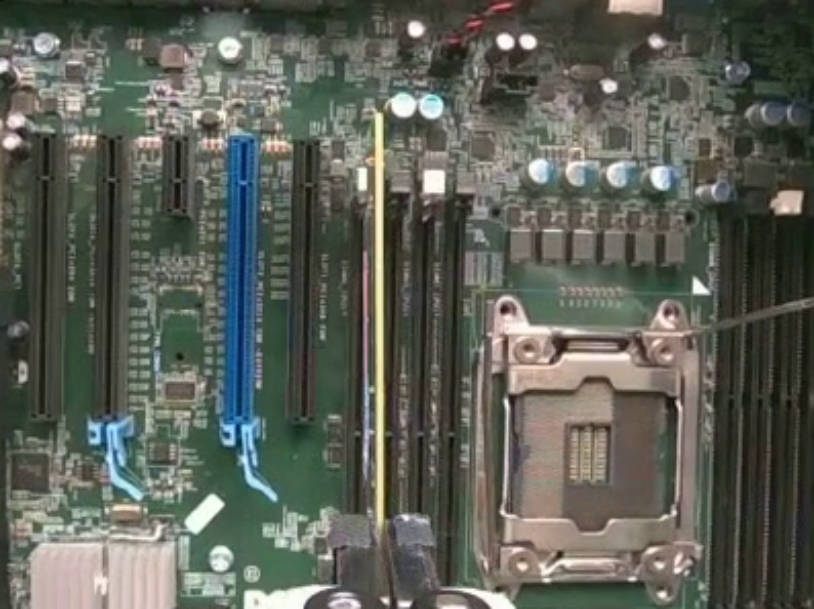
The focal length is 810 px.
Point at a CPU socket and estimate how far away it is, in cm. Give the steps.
Location: (585, 411)
Opposite edges: (584, 581), (590, 329)
Span in the image = sqrt((590 - 584)^2 + (581 - 329)^2) = 252 px
Real span ≈ 8.3 cm
Depth = focal length * real span / span in the image = 810 * 8.3 / 252 = 26.7 cm
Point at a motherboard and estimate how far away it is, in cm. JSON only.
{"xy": [607, 181], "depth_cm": 26.3}
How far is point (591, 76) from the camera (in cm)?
26.9
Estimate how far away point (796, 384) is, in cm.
27.4
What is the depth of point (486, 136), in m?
0.27
